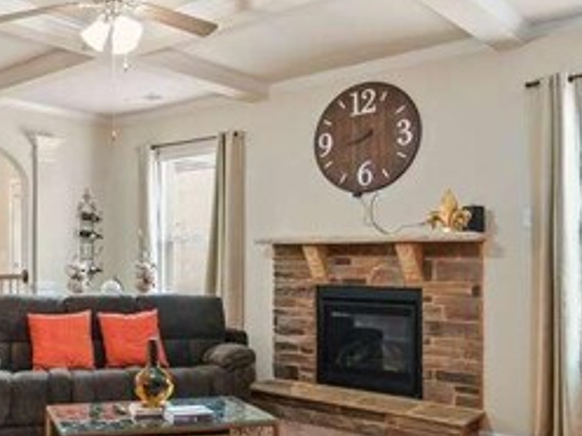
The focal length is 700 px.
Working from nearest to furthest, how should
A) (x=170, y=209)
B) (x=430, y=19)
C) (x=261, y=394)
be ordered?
(x=430, y=19) → (x=261, y=394) → (x=170, y=209)

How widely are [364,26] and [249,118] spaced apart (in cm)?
175

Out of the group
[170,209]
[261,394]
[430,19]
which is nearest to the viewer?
[430,19]

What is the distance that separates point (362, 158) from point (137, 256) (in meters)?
2.55

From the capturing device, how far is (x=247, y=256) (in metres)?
6.29

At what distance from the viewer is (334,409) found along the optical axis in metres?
5.25

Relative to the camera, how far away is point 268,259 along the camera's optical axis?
6.17 m

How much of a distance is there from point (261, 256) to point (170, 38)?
2398 mm

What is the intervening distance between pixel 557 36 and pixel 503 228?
1248 millimetres

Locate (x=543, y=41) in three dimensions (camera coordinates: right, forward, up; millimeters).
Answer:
(1525, 4983, 1122)

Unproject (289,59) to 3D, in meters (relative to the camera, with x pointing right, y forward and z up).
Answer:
(-0.05, 5.42, 1.19)

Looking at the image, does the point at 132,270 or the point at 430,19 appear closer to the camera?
the point at 430,19

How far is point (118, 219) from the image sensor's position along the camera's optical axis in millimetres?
7064

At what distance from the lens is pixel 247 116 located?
247 inches

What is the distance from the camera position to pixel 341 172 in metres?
5.78

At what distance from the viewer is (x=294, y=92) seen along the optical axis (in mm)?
6013

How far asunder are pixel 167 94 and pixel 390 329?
2.77 metres

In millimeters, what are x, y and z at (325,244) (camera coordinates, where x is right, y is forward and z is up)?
(221, 5705, -217)

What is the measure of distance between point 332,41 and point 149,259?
2.93m

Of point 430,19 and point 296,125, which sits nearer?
point 430,19

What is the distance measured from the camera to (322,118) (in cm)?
587

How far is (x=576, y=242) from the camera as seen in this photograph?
4808 mm

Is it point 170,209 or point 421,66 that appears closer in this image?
point 421,66
